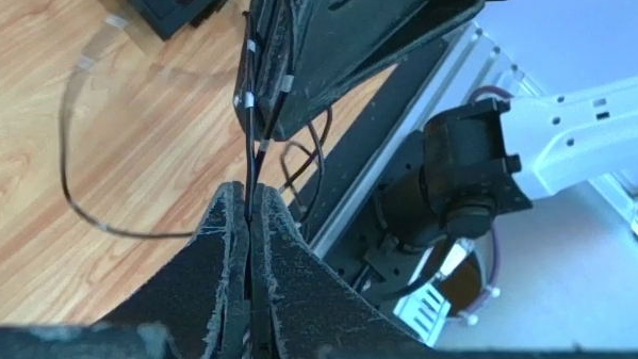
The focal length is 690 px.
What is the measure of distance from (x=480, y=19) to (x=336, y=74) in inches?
27.48

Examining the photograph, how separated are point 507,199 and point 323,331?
46.1cm

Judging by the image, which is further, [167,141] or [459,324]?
[459,324]

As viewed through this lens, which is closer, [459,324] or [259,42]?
[259,42]

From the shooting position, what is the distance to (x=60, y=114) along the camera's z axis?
19.18 inches

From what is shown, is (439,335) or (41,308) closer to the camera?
(41,308)

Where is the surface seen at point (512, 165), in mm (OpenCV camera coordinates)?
(134, -11, 498)

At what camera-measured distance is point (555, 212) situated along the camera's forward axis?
76.7 cm

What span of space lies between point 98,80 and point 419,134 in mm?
314

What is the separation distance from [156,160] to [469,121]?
0.774ft

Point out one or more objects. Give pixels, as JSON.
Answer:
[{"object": "dark cable", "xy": [64, 166]}]

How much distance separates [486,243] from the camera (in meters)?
0.685

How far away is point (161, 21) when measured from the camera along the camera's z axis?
53.0cm

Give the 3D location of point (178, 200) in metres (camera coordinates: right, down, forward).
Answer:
(-0.107, 0.016, 0.518)

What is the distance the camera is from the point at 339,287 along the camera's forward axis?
93 millimetres

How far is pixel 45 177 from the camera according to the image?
46.4 cm

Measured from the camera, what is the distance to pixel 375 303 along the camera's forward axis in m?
0.575

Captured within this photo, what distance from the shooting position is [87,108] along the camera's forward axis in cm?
50.2
